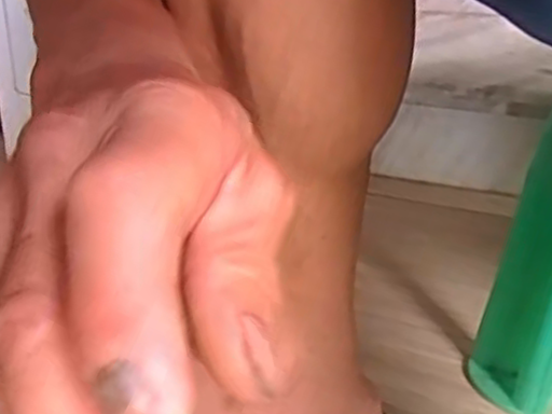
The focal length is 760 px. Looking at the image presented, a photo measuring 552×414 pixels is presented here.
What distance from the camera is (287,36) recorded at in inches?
11.22

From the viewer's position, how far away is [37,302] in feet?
0.47

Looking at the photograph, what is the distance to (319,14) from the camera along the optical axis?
0.28 m

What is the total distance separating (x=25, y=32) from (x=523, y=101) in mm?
536

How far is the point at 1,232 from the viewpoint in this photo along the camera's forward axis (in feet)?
0.59

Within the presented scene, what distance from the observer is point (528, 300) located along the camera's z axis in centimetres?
55.1

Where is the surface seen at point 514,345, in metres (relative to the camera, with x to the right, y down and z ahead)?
(0.157, 0.094, 0.554)

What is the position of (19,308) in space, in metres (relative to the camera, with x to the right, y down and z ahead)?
(-0.051, 0.020, 0.145)

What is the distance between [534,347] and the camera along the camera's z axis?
1.765 ft

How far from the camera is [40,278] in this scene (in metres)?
0.15

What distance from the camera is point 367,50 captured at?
0.978ft

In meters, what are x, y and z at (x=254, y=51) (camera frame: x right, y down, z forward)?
(-0.009, -0.060, 0.294)

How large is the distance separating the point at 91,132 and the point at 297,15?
0.439ft

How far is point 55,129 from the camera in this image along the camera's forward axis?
0.568 ft
